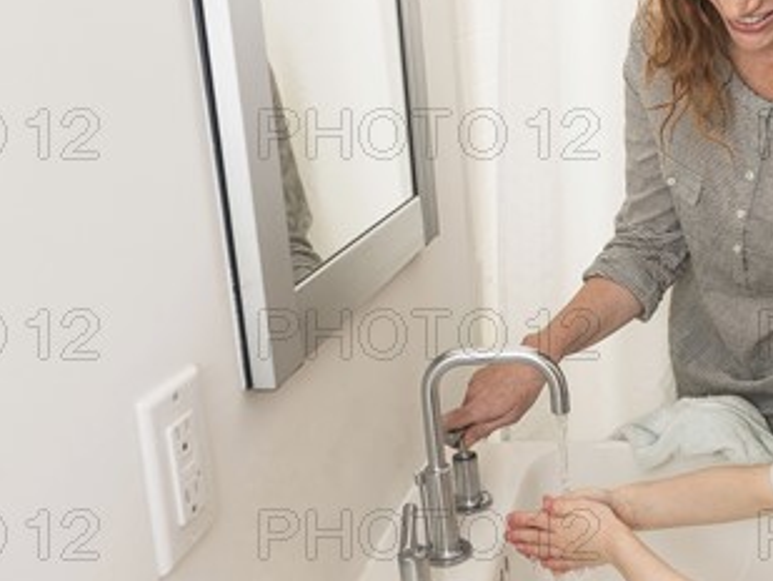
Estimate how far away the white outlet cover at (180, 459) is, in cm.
72.0
